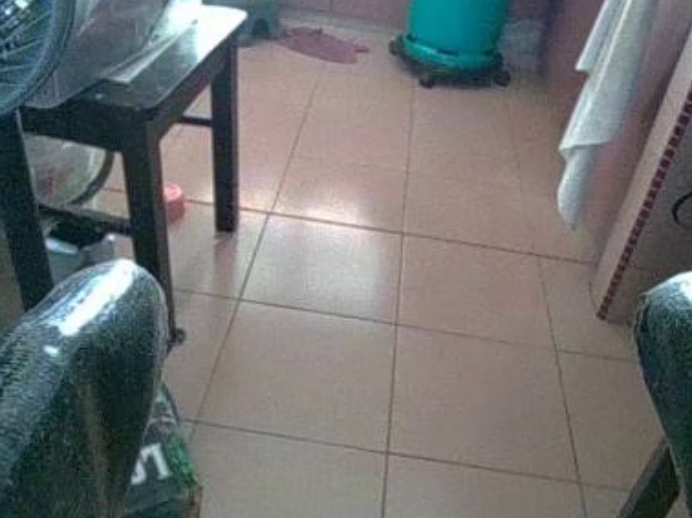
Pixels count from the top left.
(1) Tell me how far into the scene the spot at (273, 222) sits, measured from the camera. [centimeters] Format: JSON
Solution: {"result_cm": 140.0}
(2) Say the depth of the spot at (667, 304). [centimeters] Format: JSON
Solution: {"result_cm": 9.3}
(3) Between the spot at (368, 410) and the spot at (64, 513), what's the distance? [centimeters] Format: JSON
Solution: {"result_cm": 102.0}
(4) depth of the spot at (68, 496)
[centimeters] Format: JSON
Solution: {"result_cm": 6.9}
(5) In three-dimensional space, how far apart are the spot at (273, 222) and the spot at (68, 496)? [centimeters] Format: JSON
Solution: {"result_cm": 133.8}
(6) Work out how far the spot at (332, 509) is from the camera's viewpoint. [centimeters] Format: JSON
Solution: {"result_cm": 94.0}
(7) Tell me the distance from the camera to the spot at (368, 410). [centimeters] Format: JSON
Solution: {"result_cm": 106.8}
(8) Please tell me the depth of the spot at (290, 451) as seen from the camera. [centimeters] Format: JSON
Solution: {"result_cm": 100.1}
